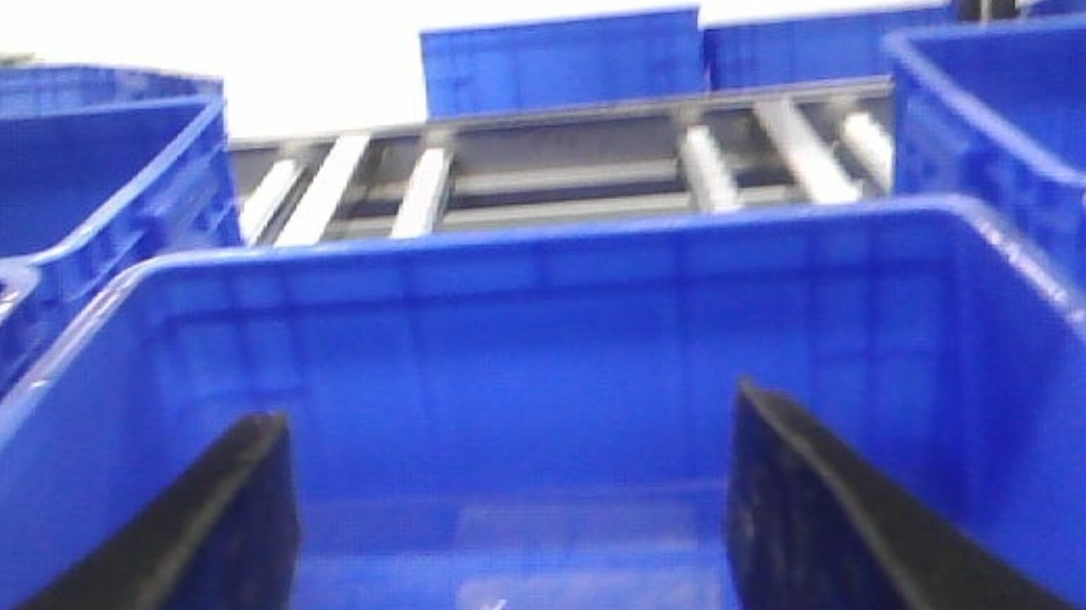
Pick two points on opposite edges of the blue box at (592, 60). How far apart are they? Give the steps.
Actual size ≈ 41.4 cm
Edges: (426, 76), (701, 51)
Size in the image = √((701 - 426)² + (76 - 51)²) = 276 px
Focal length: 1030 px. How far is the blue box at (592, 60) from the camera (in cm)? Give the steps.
Depth = focal length · actual size / size in the image = 1030 · 41.4 / 276 = 154.5 cm
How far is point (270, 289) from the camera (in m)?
0.53
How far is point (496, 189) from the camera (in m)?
1.19
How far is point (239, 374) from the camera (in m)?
0.55
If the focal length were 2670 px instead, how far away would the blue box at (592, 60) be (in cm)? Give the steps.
Depth = focal length · actual size / size in the image = 2670 · 41.4 / 276 = 400.5 cm
